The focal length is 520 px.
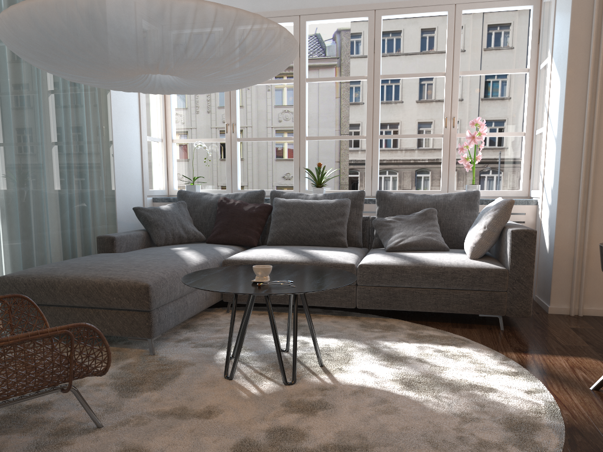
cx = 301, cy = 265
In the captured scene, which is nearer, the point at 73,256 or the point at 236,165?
the point at 73,256

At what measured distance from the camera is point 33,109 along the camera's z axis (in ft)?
11.3

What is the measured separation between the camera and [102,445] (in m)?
1.82

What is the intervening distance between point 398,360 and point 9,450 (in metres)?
1.78

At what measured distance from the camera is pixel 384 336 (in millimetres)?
3142

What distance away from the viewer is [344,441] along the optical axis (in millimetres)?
1850

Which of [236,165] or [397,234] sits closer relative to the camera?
[397,234]

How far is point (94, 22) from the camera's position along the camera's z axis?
2.07m

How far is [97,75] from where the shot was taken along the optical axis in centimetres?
256

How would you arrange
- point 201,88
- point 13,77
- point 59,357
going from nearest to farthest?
point 59,357 → point 201,88 → point 13,77

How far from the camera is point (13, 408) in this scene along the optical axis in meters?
2.12

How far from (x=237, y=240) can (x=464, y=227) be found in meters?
1.80

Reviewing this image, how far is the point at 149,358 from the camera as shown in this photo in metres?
2.75

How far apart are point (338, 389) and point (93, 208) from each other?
108 inches

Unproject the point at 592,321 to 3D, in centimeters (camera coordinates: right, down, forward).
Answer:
(200, 38, 357)

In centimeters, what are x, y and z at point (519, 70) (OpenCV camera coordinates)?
(187, -167, 446)

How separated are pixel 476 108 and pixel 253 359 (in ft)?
186

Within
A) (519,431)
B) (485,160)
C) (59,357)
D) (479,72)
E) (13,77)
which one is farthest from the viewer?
(485,160)

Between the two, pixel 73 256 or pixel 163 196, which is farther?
pixel 163 196

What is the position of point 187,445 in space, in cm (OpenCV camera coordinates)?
(-40, 63, 182)

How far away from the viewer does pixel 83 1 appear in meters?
2.00

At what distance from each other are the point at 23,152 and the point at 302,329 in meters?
2.14

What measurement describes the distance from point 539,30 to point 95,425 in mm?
4492
